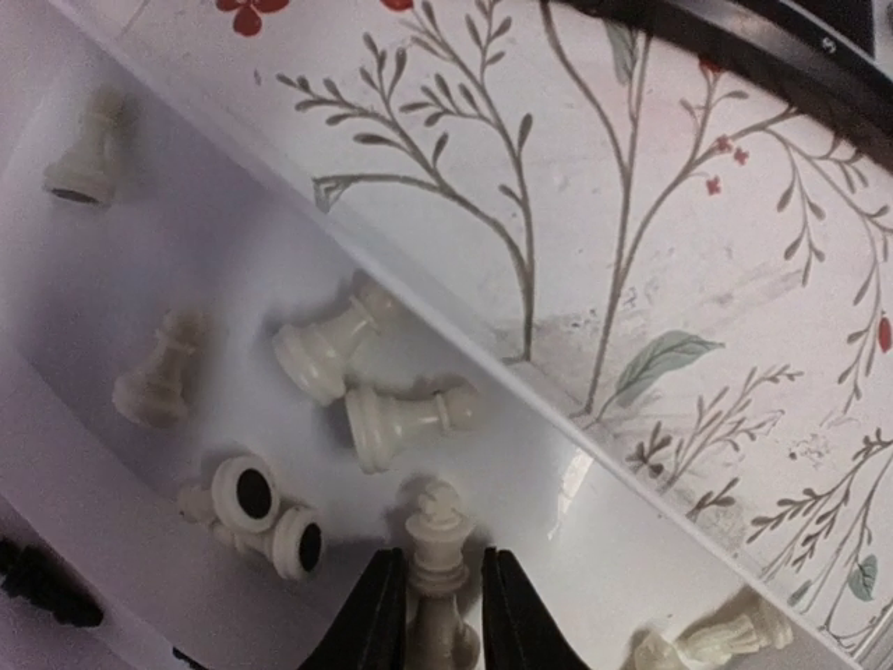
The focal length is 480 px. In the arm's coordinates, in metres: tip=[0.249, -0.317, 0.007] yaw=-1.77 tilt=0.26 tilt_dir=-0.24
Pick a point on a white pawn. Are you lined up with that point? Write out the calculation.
White pawn: at (314, 352)
Spot straight below the gripper: (444, 569)
Error right in the image ≈ -0.022 m
Error up in the image ≈ 0.050 m
Image right, in the arm's axes = (cos(yaw), sin(yaw)) = (cos(-1.77), sin(-1.77)) = (-0.198, -0.980)
Image up, in the arm's axes = (-sin(yaw), cos(yaw)) = (0.980, -0.198)
Move = error right × image right + error up × image up = -0.022 × (-0.198, -0.980) + 0.050 × (0.980, -0.198) = (0.053, 0.012) m
New position = tip + move = (0.249, -0.317) + (0.053, 0.012) = (0.302, -0.305) m
Length of the move = √(0.053² + 0.012²) = 0.054 m
Lined up (within 0.02 m)? 0.054 ≥ 0.02, so no
